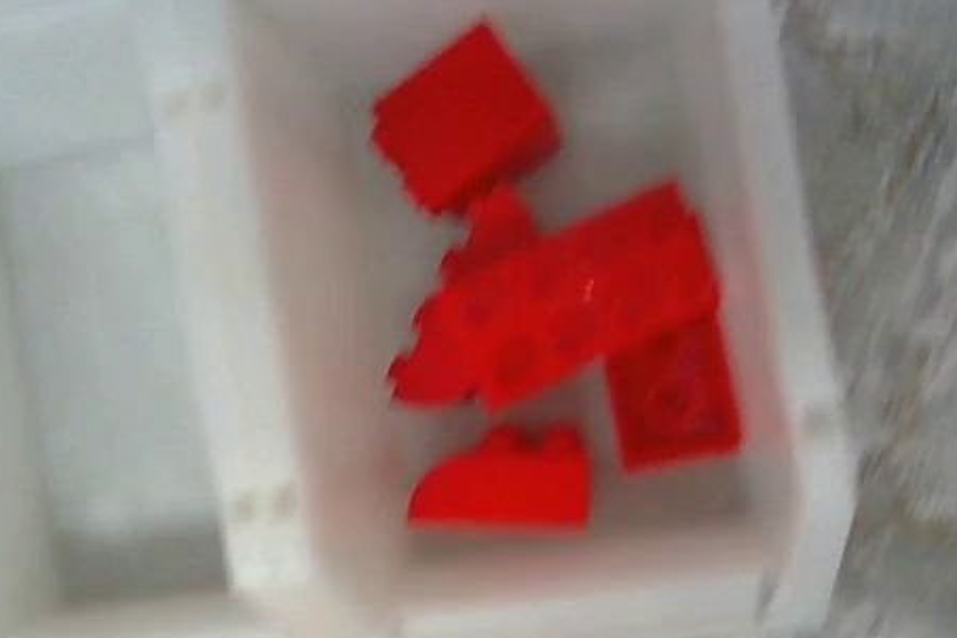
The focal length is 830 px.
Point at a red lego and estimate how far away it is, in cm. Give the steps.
Pixel: (465, 123)
Endpoints: (401, 173), (528, 78)
Span in the image = √((528 - 401)² + (173 - 78)²) = 159 px
Physical span ≈ 4.0 cm
Depth = focal length · physical span / span in the image = 830 · 4.0 / 159 = 20.9 cm
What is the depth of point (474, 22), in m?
0.207
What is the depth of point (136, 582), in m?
0.266
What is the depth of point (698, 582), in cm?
19.7
